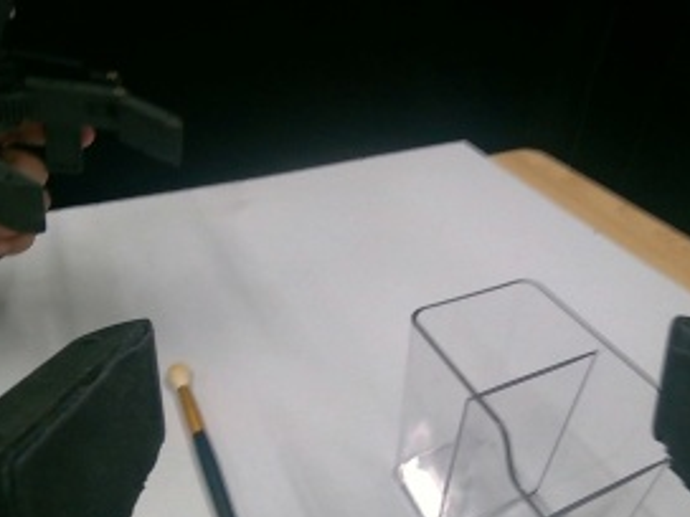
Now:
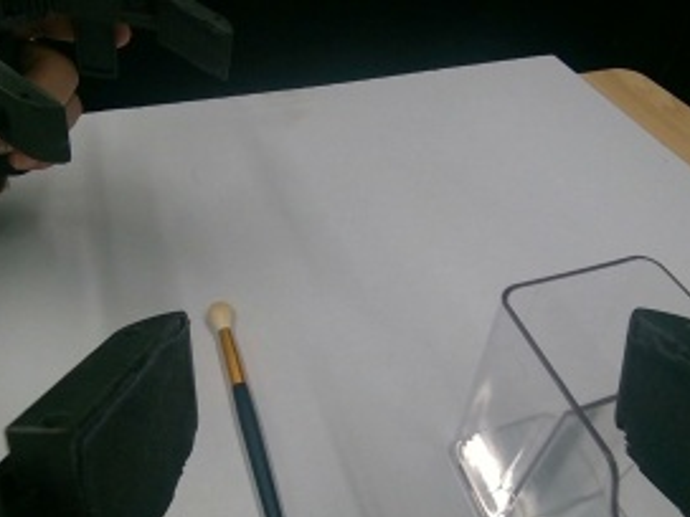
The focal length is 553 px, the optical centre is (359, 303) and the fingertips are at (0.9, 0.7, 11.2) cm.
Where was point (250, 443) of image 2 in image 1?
[210, 482]
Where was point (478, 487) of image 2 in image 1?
[421, 504]
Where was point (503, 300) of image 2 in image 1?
[413, 322]
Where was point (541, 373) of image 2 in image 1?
[448, 375]
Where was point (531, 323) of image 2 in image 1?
[441, 342]
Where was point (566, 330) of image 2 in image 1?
[473, 349]
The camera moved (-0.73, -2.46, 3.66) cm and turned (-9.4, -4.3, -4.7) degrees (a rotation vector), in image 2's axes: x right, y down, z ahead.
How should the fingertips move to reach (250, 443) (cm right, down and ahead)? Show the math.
Match in image 1: (210, 482)
Lens distortion: small
Without the rotation = (210, 482) rotated by (9.4, 4.3, 4.7) degrees = (249, 374)
Disparity in y = 374 − 443 = -69 px
Pixels from centre = 374 − 303 = 71 px
Depth = (focal length × move down − pixels from centre × move ahead) ÷ disparity = (553 × (-2.46) − 71 × 3.66) ÷ (-69) = (-1360.38 − 259.86) ÷ (-69) = -1620.24 ÷ (-69) = 23.5 cm
Right of the camera = (x − centre x) × depth ÷ focal length = (250 − 359) × 23.5 ÷ 553 = -4.6 cm
Down from the camera = (y − centre y) × depth ÷ focal length = (443 − 303) × 23.5 ÷ 553 = 5.9 cm
From the fingertips = (right, down, depth) − fingertips = (-4.6, 5.9, 23.5) − (0.9, 0.7, 11.2) = (-5.5, 5.2, 12.3) cm
If I closed now, would that point be between the fingertips? no
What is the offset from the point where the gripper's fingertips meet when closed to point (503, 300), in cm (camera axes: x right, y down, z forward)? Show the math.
Match in image 1: (413, 322)
Lens distortion: small
Without the rotation = (413, 322) rotated by (9.4, 4.3, 4.7) degrees = (458, 237)
Disparity in y = 237 − 300 = -63 px
Pixels from centre = 237 − 303 = -66 px
Depth = (focal length × move down − pixels from centre × move ahead) ÷ disparity = (553 × (-2.46) − (-66) × 3.66) ÷ (-63) = (-1360.38 − (-241.56)) ÷ (-63) = -1118.82 ÷ (-63) = 17.8 cm
Right of the camera = (x − centre x) × depth ÷ focal length = (503 − 359) × 17.8 ÷ 553 = 4.6 cm
Down from the camera = (y − centre y) × depth ÷ focal length = (300 − 303) × 17.8 ÷ 553 = -0.1 cm
From the fingertips = (right, down, depth) − fingertips = (4.6, -0.1, 17.8) − (0.9, 0.7, 11.2) = (3.7, -0.8, 6.6) cm
If I closed now, would that point be between the fingertips? no
